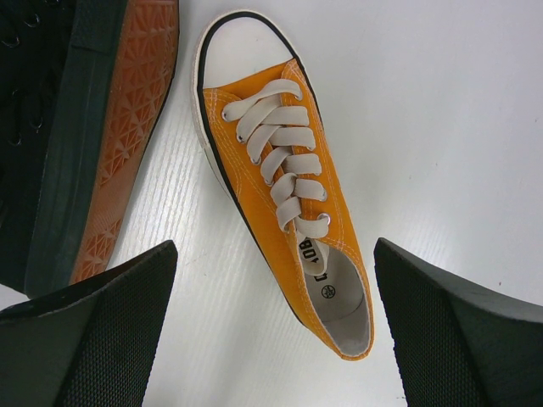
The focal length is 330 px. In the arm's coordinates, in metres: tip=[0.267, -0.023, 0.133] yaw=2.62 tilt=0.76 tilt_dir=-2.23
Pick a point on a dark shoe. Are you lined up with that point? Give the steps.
Dark shoe: at (87, 67)
Going straight down, the gripper lands at: (258, 217)
Gap right in the picture ≈ -0.086 m
Gap up in the picture ≈ 0.083 m
Picture right, in the arm's axes = (cos(yaw), sin(yaw)) = (cos(2.62), sin(2.62)) = (-0.867, 0.498)
Picture up, in the arm's axes = (-sin(yaw), cos(yaw)) = (-0.498, -0.867)
Move = gap right * picture right + gap up * picture up = -0.086 * (-0.867, 0.498) + 0.083 * (-0.498, -0.867) = (0.033, -0.115) m
Target = tip + move = (0.267, -0.023) + (0.033, -0.115) = (0.300, -0.138) m
Length of the move = sqrt(0.033^2 + (-0.115)^2) = 0.120 m
Lined up (within 0.02 m)? 0.120 >= 0.02, so no
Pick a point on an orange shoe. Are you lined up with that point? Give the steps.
Orange shoe: at (260, 131)
Going straight down, the gripper lands at: (258, 217)
Gap right in the picture ≈ 0.001 m
Gap up in the picture ≈ 0.056 m
Picture right, in the arm's axes = (cos(yaw), sin(yaw)) = (cos(2.62), sin(2.62)) = (-0.867, 0.498)
Picture up, in the arm's axes = (-sin(yaw), cos(yaw)) = (-0.498, -0.867)
Move = gap right * picture right + gap up * picture up = 0.001 * (-0.867, 0.498) + 0.056 * (-0.498, -0.867) = (-0.029, -0.048) m
Target = tip + move = (0.267, -0.023) + (-0.029, -0.048) = (0.238, -0.071) m
Length of the move = sqrt((-0.029)^2 + (-0.048)^2) = 0.056 m
Lined up (within 0.02 m)? 0.056 >= 0.02, so no
